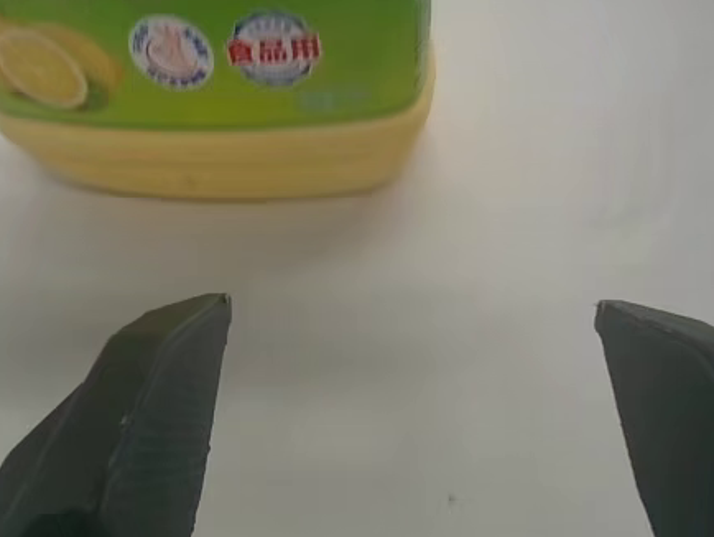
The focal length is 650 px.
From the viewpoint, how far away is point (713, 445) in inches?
2.64

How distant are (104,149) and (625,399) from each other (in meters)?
0.167

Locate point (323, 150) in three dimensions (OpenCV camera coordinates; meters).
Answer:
(-0.010, -0.035, 0.194)

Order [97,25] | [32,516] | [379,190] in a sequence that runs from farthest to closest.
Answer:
1. [379,190]
2. [97,25]
3. [32,516]

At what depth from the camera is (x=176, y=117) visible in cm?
18.5

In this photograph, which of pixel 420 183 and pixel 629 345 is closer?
pixel 629 345

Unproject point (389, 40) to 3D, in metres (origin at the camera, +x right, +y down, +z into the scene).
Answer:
(0.008, -0.059, 0.169)

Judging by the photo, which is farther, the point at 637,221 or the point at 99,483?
the point at 637,221

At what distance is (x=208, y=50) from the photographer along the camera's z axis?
6.59 inches

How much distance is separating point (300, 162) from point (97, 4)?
68 mm

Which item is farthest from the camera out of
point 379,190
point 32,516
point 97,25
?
point 379,190

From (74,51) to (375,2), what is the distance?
8.0 cm

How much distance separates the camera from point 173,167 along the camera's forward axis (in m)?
0.202

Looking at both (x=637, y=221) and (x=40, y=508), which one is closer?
(x=40, y=508)

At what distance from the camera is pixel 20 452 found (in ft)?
0.207

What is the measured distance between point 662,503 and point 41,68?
0.179 meters

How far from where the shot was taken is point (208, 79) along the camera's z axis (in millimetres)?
175

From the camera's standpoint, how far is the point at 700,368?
0.232 ft

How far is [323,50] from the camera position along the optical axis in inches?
6.62

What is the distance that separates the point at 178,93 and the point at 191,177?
34 millimetres

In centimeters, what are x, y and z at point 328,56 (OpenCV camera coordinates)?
(-0.7, -5.5, 17.0)

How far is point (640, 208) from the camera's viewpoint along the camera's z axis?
20.6 cm

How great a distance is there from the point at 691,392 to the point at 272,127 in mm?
141
